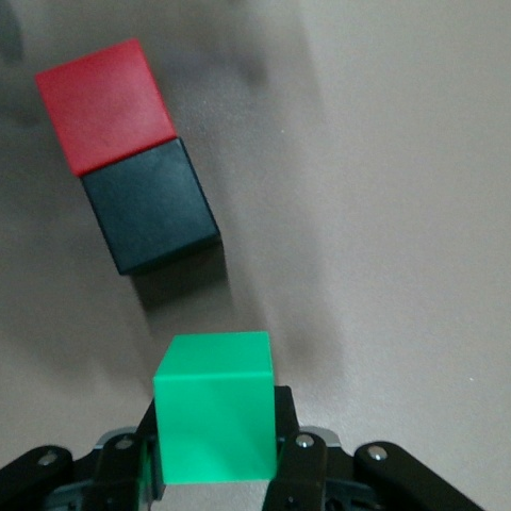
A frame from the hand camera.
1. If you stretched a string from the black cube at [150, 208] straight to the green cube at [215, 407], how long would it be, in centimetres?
Best guess: 5.9 cm.
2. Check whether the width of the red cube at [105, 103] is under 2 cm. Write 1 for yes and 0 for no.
0
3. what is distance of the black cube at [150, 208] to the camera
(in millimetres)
It's 119 mm away.
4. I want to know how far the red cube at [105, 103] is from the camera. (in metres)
Around 0.118 m.
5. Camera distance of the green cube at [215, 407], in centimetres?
Close to 11.4 cm.
